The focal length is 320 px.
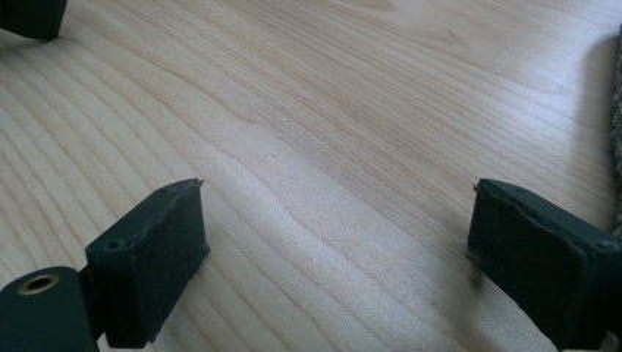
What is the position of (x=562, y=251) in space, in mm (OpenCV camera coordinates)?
(50, 15, 62)

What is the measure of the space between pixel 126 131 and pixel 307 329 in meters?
0.10

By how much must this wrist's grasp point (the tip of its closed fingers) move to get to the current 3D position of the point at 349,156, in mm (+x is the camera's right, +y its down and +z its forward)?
(6, -16, 2)

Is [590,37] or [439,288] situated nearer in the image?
[439,288]

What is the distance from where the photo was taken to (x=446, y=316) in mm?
89

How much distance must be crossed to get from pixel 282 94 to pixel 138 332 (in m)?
0.10

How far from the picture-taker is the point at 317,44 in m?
0.14

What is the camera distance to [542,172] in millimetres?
111

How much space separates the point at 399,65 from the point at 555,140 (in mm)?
66

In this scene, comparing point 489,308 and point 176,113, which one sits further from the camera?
point 176,113

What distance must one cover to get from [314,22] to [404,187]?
9.2cm

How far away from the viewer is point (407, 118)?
0.12m

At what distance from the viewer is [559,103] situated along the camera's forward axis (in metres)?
0.13

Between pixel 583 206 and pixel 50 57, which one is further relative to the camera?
pixel 50 57

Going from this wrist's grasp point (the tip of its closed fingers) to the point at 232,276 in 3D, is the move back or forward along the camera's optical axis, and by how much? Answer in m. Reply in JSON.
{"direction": "back", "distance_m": 0.018}

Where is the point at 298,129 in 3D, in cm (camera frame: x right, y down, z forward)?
(-0.4, -1.8, 12.0)

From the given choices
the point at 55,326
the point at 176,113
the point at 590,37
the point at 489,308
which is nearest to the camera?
the point at 55,326

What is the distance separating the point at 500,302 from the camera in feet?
0.30

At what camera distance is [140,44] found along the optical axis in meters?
0.14

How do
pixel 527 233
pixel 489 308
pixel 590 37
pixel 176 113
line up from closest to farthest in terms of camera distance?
pixel 527 233 → pixel 489 308 → pixel 176 113 → pixel 590 37

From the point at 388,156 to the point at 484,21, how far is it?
9.5cm

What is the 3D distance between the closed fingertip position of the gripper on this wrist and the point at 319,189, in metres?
0.008

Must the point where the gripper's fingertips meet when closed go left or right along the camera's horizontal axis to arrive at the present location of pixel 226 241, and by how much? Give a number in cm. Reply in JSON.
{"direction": "left", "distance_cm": 3.5}

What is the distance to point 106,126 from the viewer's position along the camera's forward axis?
0.12 meters

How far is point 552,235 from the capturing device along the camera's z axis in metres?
0.06

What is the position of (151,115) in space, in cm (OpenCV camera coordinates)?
(-6.1, -2.4, 12.4)
